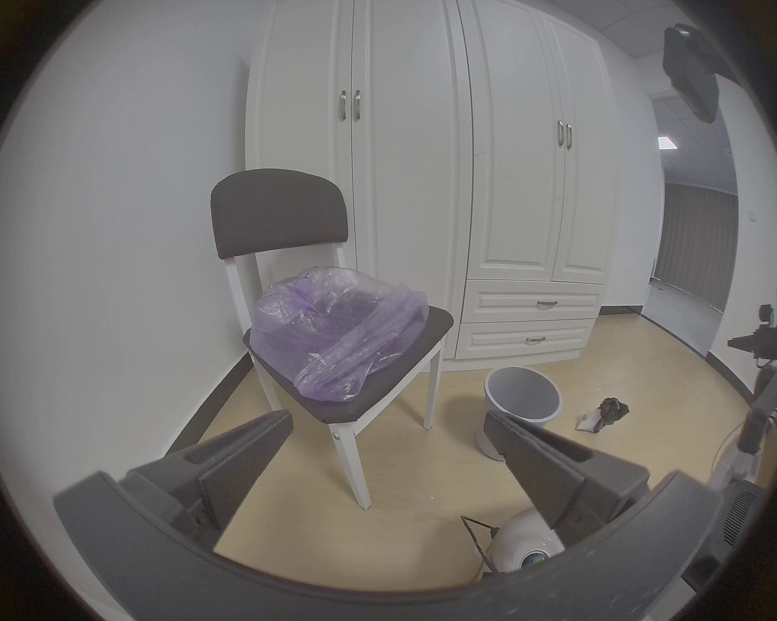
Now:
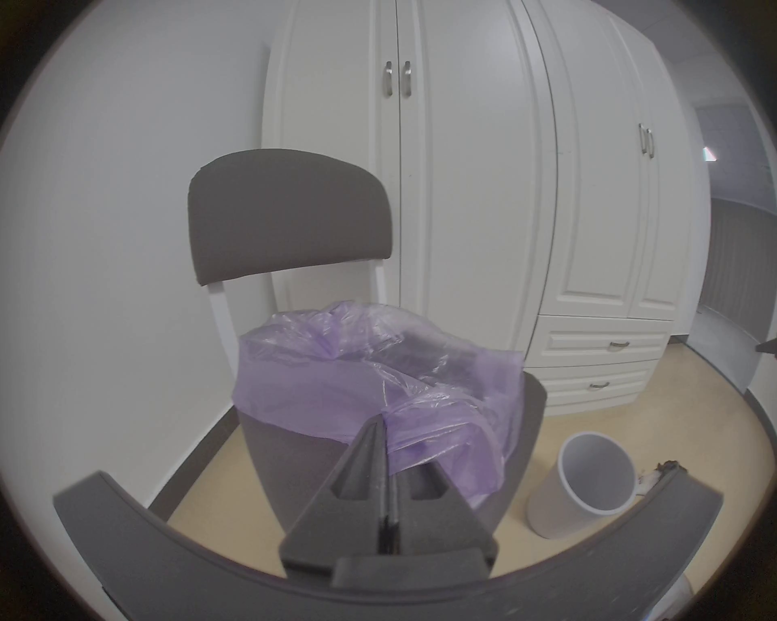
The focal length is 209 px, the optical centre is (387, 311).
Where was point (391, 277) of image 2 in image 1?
[349, 256]
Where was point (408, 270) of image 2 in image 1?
[362, 250]
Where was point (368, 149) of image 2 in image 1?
[329, 162]
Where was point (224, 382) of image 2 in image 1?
[217, 356]
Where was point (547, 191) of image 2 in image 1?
[465, 185]
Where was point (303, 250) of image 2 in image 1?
[287, 236]
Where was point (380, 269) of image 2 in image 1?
[340, 250]
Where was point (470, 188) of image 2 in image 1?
[404, 187]
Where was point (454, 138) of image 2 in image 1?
[392, 151]
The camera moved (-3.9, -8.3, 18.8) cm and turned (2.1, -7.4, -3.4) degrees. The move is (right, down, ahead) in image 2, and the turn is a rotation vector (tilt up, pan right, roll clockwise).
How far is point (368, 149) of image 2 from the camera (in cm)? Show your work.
Match in image 1: (329, 162)
Lens distortion: too large to triangulate
Depth ≈ 42.8 cm
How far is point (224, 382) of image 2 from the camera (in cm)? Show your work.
Match in image 1: (217, 356)
Lens distortion: too large to triangulate
Depth ≈ 63.0 cm
